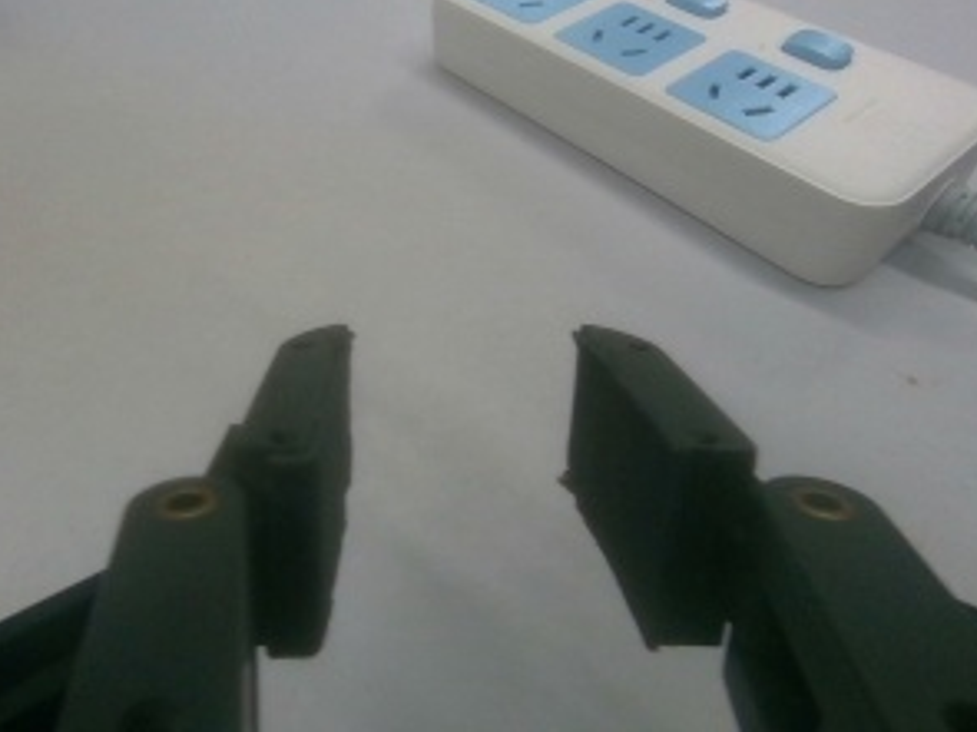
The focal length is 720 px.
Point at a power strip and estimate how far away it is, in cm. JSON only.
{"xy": [803, 137], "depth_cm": 18.3}
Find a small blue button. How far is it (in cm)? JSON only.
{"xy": [813, 44], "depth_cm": 20.6}
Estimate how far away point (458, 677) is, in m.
0.132
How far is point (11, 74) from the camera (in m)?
0.276
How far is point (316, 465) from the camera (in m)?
0.072
